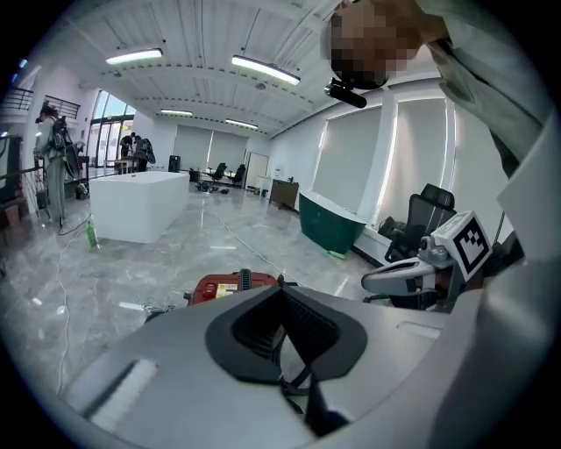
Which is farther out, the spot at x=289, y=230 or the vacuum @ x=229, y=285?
the spot at x=289, y=230
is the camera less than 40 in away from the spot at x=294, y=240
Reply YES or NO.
NO
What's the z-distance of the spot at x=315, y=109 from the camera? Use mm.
around 2677 mm
